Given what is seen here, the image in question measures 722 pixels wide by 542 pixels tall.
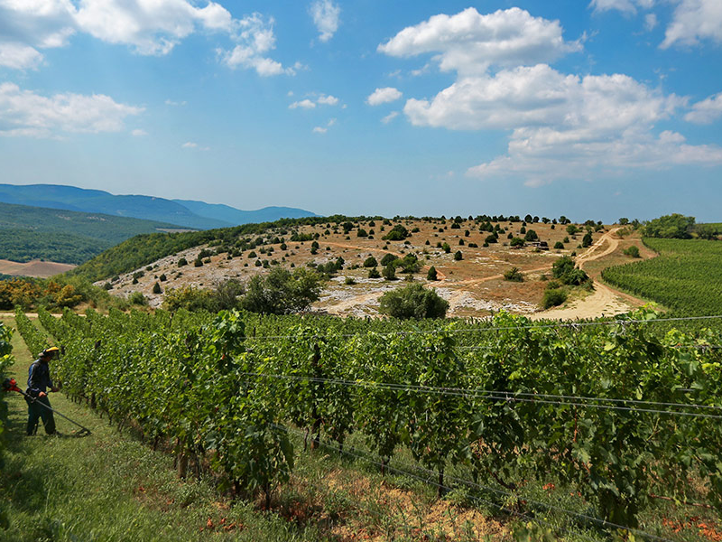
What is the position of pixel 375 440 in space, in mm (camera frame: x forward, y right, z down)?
(6997, 238, 2800)

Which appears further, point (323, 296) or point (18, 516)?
point (323, 296)

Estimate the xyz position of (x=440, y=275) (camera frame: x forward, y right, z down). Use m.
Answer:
(46.17, 8.60, 0.56)

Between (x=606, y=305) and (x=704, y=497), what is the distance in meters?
31.4

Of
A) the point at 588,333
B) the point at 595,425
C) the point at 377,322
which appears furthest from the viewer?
the point at 377,322

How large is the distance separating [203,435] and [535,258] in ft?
171

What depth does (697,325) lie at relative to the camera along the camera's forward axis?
25808mm

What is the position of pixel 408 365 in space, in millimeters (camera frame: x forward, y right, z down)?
(6805, 751, 1515)

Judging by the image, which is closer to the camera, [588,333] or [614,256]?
[588,333]

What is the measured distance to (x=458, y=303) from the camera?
122ft

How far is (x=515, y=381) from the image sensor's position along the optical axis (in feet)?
18.0

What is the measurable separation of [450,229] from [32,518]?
2894 inches

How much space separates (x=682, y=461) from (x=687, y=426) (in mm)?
408

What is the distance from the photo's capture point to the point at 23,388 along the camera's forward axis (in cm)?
1533

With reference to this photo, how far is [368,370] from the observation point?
7.94 meters

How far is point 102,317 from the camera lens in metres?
32.7

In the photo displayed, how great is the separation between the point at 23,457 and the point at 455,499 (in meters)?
6.21

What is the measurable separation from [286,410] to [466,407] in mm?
3782

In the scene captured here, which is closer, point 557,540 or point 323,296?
point 557,540

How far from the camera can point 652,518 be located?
529 cm

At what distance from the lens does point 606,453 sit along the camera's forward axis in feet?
15.2

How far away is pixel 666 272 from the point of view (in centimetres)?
4400

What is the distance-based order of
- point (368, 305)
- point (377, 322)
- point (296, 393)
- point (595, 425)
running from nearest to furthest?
point (595, 425), point (296, 393), point (377, 322), point (368, 305)
